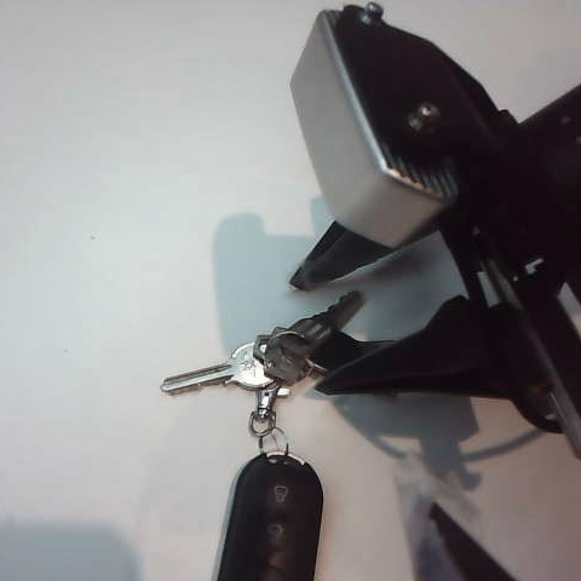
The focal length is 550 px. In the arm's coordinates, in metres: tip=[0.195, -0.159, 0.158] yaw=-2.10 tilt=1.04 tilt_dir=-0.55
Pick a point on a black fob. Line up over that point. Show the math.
Black fob: at (268, 527)
Going straight down, the gripper lands at: (204, 569)
Gap right in the picture: about 0.023 m
Gap up in the picture: about 0.014 m
Picture right, in the arm's axes = (cos(yaw), sin(yaw)) = (cos(-2.10), sin(-2.10)) = (-0.505, -0.863)
Picture up, in the arm's axes = (-sin(yaw), cos(yaw)) = (0.863, -0.505)
Move = gap right * picture right + gap up * picture up = 0.023 * (-0.505, -0.863) + 0.014 * (0.863, -0.505) = (0.000, -0.027) m
New position = tip + move = (0.195, -0.159) + (0.000, -0.027) = (0.195, -0.186) m
Length of the move = sqrt(0.000^2 + (-0.027)^2) = 0.027 m
Lined up before moving (within 0.02 m)? 0.027 >= 0.02, so no
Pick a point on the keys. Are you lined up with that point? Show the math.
Keys: at (268, 356)
Going straight down, the gripper lands at: (204, 569)
Gap right in the picture: about 0.023 m
Gap up in the picture: about 0.083 m
Picture right, in the arm's axes = (cos(yaw), sin(yaw)) = (cos(-2.10), sin(-2.10)) = (-0.505, -0.863)
Picture up, in the arm's axes = (-sin(yaw), cos(yaw)) = (0.863, -0.505)
Move = gap right * picture right + gap up * picture up = 0.023 * (-0.505, -0.863) + 0.083 * (0.863, -0.505) = (0.060, -0.062) m
New position = tip + move = (0.195, -0.159) + (0.060, -0.062) = (0.255, -0.221) m
Length of the move = sqrt(0.060^2 + (-0.062)^2) = 0.086 m
Lined up (within 0.02 m)? 0.086 >= 0.02, so no
